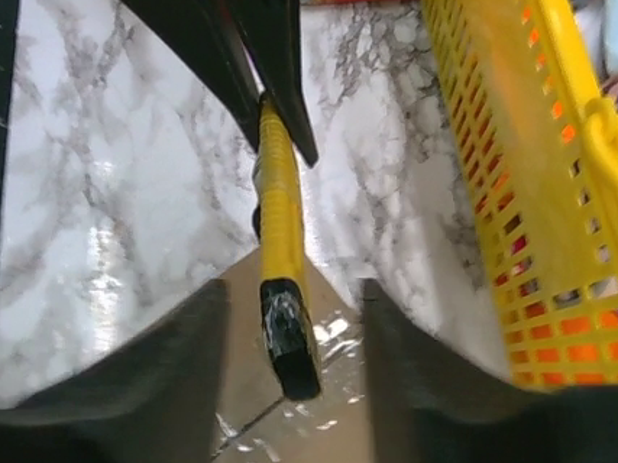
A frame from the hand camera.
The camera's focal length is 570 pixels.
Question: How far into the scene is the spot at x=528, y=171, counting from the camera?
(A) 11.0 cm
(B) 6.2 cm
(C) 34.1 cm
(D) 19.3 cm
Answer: C

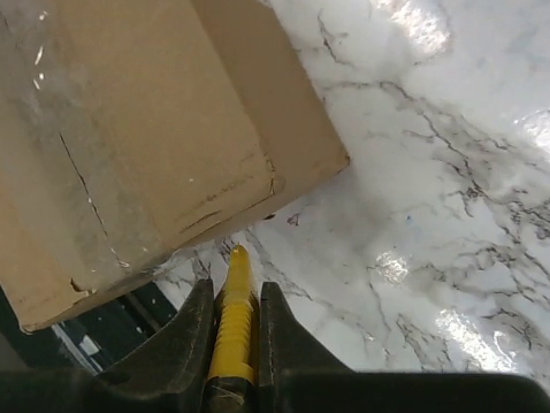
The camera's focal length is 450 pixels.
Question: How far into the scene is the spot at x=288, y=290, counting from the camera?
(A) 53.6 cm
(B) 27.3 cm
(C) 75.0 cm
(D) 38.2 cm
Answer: B

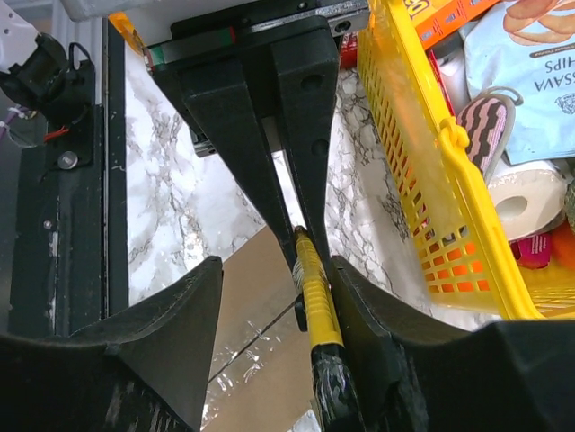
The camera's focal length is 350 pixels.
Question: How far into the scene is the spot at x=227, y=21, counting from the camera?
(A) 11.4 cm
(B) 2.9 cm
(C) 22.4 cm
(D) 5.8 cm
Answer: A

